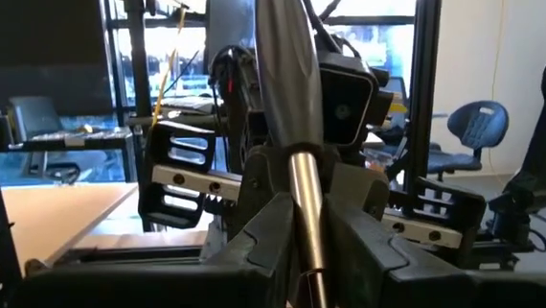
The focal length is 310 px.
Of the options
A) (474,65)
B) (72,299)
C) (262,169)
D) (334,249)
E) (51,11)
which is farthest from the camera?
(474,65)

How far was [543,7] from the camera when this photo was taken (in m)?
2.631

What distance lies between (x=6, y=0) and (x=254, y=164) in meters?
3.343

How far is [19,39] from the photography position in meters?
2.479

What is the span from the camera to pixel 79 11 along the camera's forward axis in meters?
2.426

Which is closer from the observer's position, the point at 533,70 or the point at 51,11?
the point at 51,11

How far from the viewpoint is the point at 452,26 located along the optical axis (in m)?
2.666

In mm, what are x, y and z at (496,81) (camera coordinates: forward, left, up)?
(2753, -2000, 651)

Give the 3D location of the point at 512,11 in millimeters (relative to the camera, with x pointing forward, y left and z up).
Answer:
(2642, -2061, 1218)

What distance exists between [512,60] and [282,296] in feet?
11.463

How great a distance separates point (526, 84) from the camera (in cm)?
276.0

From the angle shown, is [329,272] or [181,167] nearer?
[329,272]

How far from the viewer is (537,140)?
639mm

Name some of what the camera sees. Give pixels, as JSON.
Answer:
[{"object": "grey-handled screwdriver", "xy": [287, 92]}]

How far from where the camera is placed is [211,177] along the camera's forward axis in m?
0.183

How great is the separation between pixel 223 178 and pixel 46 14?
308.3 centimetres

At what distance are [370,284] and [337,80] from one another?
12.5cm

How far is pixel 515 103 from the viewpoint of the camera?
9.170ft
